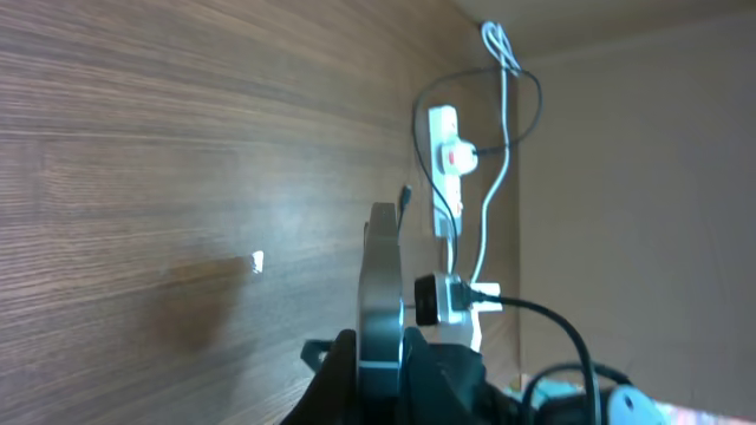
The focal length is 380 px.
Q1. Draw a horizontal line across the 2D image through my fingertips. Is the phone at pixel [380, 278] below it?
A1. no

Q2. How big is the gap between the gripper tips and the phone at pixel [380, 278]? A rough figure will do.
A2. 0.03m

